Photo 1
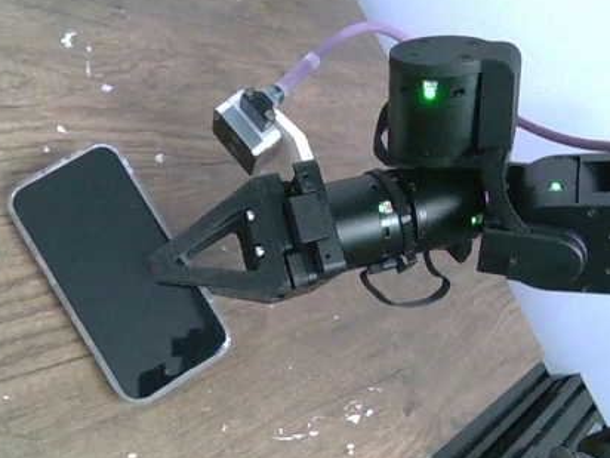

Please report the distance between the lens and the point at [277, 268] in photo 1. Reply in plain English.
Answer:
The point at [277, 268] in photo 1 appears at a camera distance of 0.321 m.
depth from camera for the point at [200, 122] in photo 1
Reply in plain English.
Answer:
Relative to the camera, the point at [200, 122] in photo 1 sits at a depth of 0.498 m.
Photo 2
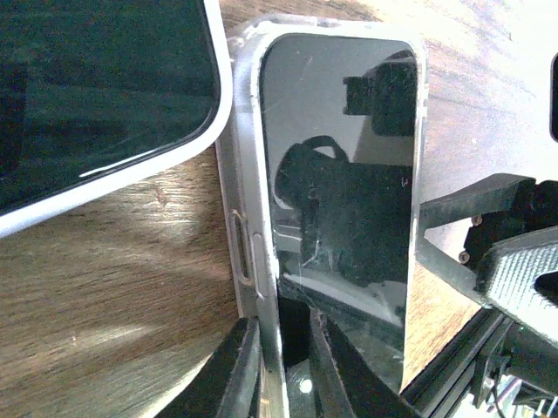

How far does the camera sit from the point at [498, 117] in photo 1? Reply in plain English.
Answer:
The distance from the camera to the point at [498, 117] in photo 1 is 0.319 m.
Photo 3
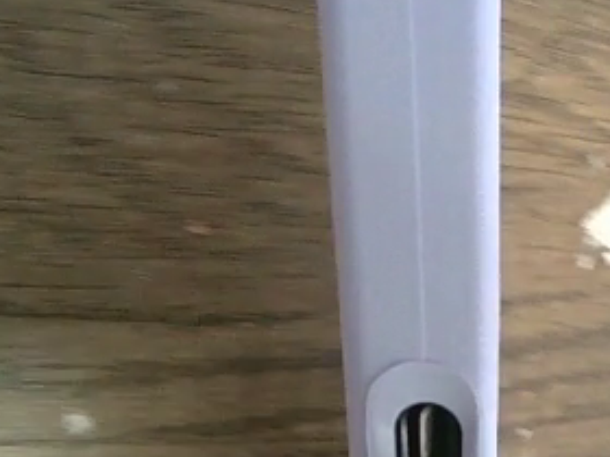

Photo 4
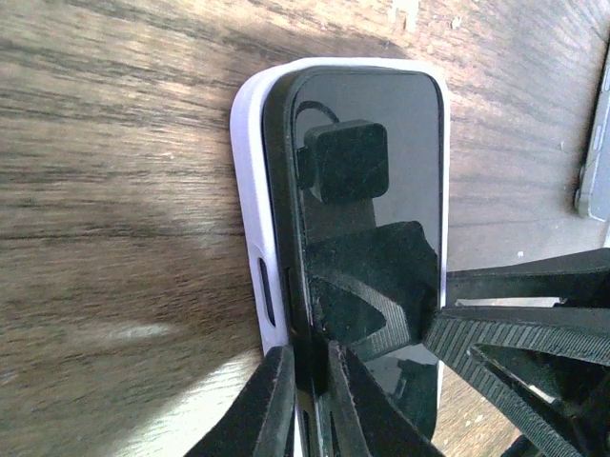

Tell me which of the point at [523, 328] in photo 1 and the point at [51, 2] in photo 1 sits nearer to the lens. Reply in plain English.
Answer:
For the point at [523, 328] in photo 1 versus the point at [51, 2] in photo 1, closer to the camera is the point at [51, 2] in photo 1.
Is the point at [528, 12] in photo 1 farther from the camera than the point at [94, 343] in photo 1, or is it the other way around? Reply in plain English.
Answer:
Between the point at [528, 12] in photo 1 and the point at [94, 343] in photo 1, the more distant from the lens is the point at [528, 12] in photo 1.
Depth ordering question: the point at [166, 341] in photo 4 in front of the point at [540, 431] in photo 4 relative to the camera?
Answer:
yes
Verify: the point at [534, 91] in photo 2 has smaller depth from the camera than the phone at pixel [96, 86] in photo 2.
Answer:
no
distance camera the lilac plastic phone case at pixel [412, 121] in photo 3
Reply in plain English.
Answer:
The camera sees the lilac plastic phone case at pixel [412, 121] in photo 3 at a depth of 0.060 m.
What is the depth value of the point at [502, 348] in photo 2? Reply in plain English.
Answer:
The camera depth at the point at [502, 348] in photo 2 is 0.378 m.
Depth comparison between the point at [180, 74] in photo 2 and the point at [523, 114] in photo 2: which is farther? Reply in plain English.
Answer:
Between the point at [180, 74] in photo 2 and the point at [523, 114] in photo 2, the one lying at greater depth is the point at [523, 114] in photo 2.
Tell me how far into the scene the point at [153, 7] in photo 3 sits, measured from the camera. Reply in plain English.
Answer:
Along the camera's viewing axis, the point at [153, 7] in photo 3 is 0.135 m out.
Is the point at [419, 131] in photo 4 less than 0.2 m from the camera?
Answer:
yes
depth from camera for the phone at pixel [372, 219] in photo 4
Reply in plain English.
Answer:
Measured from the camera, the phone at pixel [372, 219] in photo 4 is 0.102 m away.
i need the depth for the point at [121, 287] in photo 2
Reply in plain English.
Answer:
Relative to the camera, the point at [121, 287] in photo 2 sits at a depth of 0.074 m.
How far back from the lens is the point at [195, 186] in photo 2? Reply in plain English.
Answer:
The z-distance from the camera to the point at [195, 186] in photo 2 is 0.081 m.
